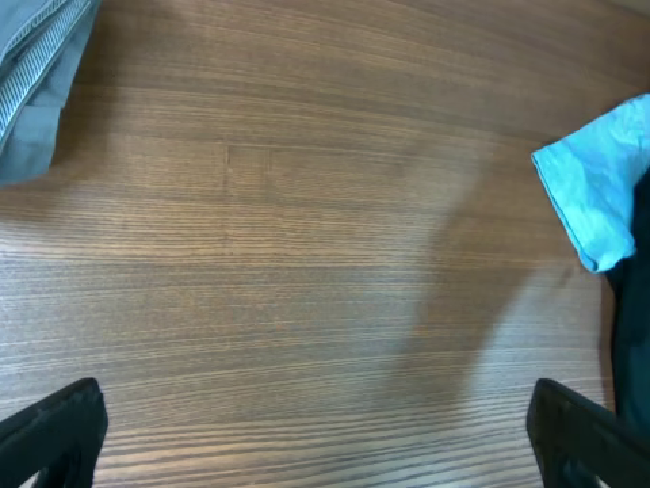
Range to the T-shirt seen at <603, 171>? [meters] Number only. 0.532
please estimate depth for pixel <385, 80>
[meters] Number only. 0.447
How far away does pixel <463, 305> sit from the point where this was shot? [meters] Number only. 0.428
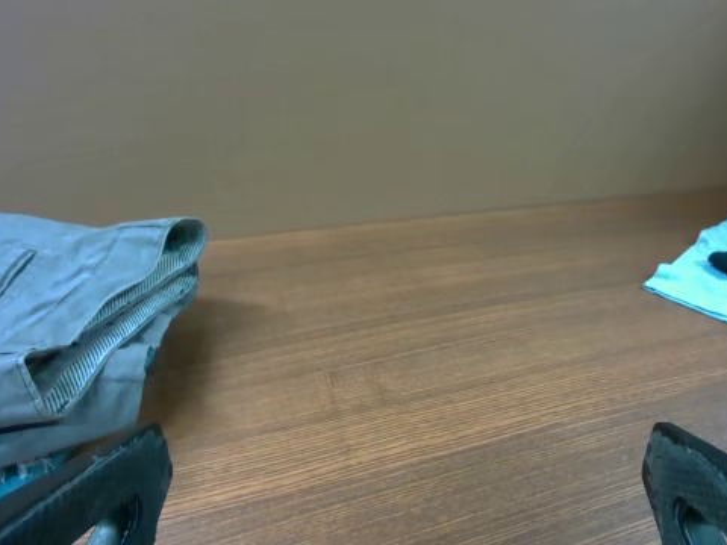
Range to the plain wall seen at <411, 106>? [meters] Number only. 0.593
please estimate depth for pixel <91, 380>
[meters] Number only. 0.295
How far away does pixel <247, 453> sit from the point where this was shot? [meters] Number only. 0.323
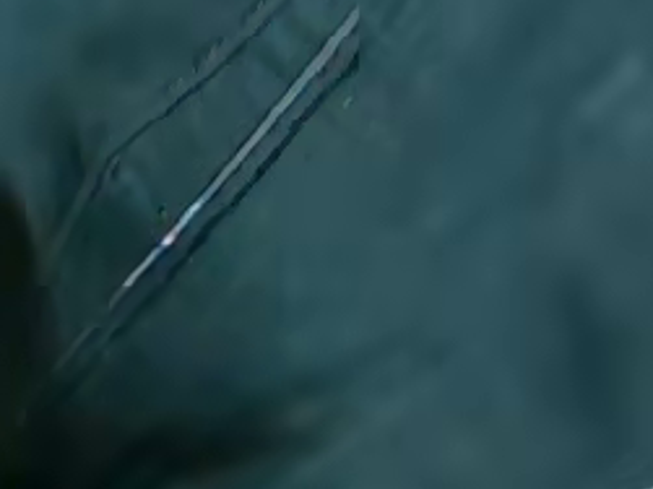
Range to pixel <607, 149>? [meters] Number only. 0.188
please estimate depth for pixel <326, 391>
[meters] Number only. 0.198
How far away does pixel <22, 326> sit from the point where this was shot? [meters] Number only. 0.232
